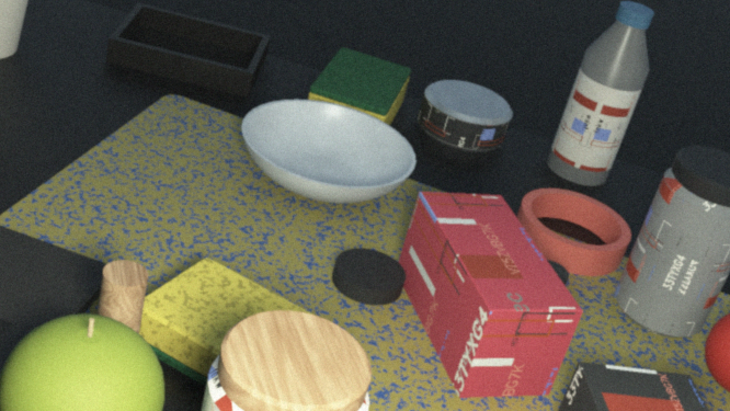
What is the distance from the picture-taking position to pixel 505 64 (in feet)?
9.41

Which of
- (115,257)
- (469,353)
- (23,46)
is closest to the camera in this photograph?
(469,353)

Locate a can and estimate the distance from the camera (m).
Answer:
[465, 115], 0.964 m

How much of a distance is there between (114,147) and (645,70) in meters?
0.46

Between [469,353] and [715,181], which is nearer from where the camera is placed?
[469,353]

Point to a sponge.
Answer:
(362, 84)

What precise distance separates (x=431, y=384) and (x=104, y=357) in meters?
0.23

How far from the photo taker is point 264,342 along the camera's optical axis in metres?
0.50

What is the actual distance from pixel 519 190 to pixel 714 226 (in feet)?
0.76

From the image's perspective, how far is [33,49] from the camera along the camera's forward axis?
0.96m

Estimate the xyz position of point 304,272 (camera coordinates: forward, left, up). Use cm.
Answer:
(75.6, 4.3, -4.7)

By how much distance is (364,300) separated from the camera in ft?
2.42

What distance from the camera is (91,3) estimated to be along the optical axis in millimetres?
1073

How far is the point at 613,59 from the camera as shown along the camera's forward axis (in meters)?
0.92

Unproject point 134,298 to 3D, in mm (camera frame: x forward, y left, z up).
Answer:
(580, 125, -50)

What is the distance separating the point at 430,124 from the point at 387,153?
0.334ft

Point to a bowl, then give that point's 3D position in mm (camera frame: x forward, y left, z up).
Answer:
(327, 150), at (907, 32, 46)

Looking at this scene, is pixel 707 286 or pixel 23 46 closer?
pixel 707 286

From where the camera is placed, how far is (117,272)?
582 millimetres

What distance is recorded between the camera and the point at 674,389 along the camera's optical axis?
0.63m
